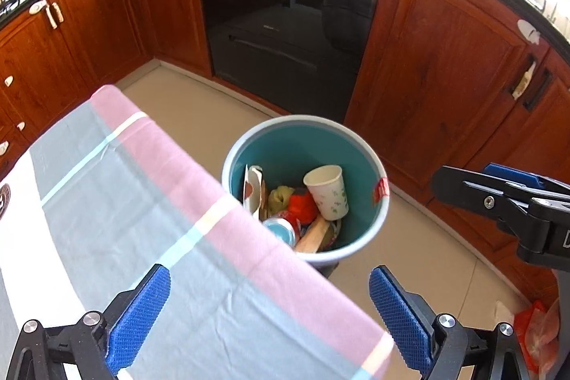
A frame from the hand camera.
<question>From this photo, how wide is the white paper cup?
[a] 3.9 centimetres
[b] 5.7 centimetres</question>
<answer>[b] 5.7 centimetres</answer>
<question>I'd like the real length of the white paper cup, please.
[a] 9.8 centimetres
[b] 16.2 centimetres
[c] 5.9 centimetres</question>
<answer>[a] 9.8 centimetres</answer>
<question>Camera-to-bucket range?
[a] 122.2 centimetres
[b] 42.0 centimetres
[c] 24.6 centimetres
[d] 71.6 centimetres</question>
<answer>[b] 42.0 centimetres</answer>
<question>How far off is the white paper cup from whoever took this picture?
[a] 101.2 centimetres
[b] 63.1 centimetres
[c] 39.3 centimetres</question>
<answer>[c] 39.3 centimetres</answer>
